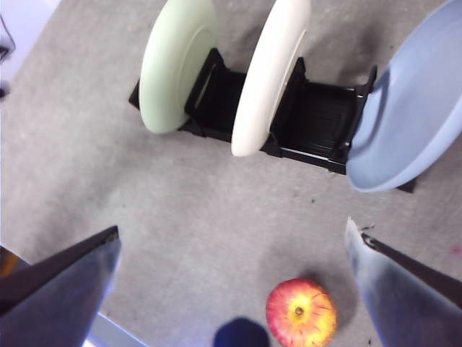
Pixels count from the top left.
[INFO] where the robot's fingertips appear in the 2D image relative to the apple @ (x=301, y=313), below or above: above
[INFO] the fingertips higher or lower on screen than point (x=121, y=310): higher
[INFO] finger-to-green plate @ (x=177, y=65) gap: 324 millimetres
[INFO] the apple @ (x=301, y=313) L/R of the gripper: right
